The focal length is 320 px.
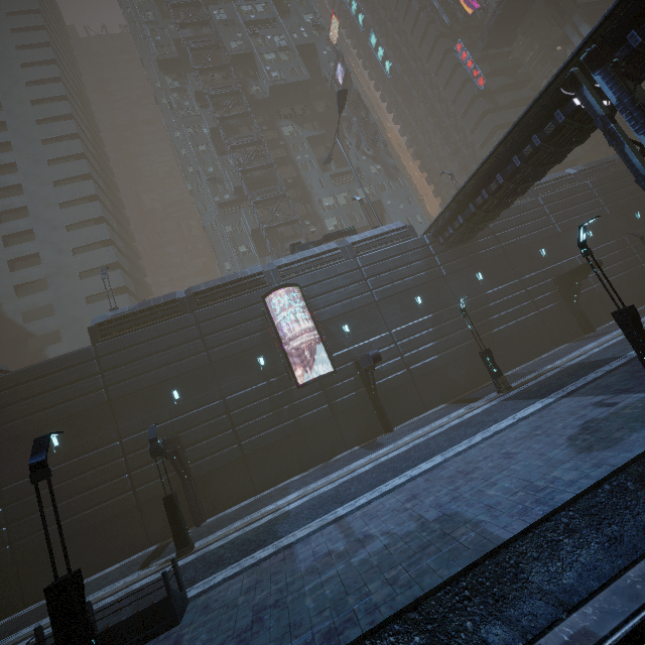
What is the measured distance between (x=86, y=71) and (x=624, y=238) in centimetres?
11291

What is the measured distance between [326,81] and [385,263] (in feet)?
122

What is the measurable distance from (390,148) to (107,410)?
79560 mm

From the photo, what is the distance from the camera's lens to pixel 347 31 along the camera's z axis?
69.6 meters

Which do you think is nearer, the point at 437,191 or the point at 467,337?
the point at 467,337

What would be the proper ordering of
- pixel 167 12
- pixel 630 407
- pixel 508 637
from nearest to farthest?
pixel 508 637 < pixel 630 407 < pixel 167 12

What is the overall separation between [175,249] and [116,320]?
5592cm

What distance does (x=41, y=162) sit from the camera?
3716cm

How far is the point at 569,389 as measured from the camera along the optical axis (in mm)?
13484

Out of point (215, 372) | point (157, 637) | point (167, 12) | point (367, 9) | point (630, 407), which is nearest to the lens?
point (157, 637)

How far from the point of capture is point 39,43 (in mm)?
41688

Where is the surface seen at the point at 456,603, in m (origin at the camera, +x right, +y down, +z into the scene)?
(2.34, 4.91, 5.64)

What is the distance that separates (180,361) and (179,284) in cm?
5421

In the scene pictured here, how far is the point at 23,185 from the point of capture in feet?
119

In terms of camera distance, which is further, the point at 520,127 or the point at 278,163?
the point at 278,163

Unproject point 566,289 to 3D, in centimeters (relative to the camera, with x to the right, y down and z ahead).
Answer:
(1898, -254, 2505)

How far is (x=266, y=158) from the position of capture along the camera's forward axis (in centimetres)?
4022

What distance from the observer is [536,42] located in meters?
57.6

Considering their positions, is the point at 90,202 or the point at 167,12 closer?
the point at 90,202

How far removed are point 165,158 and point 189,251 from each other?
27862 mm

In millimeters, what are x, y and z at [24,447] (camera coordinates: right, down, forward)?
(-16449, 6930, 17812)

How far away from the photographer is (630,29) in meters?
11.6

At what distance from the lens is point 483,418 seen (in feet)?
48.0
